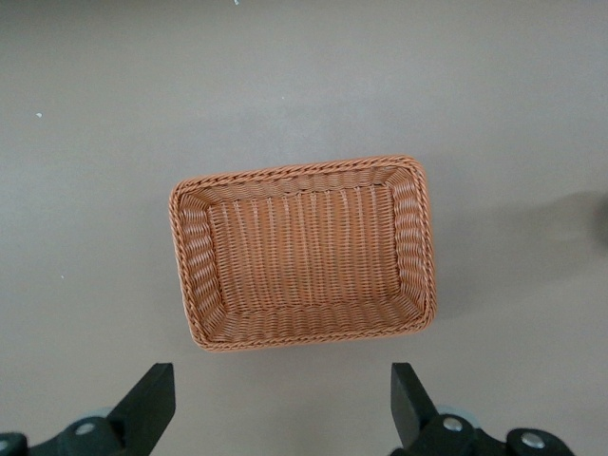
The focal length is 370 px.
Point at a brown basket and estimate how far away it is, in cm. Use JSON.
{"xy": [302, 254], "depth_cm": 55.0}
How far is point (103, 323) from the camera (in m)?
0.575
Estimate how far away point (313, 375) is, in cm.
57.9
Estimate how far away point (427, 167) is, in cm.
53.7
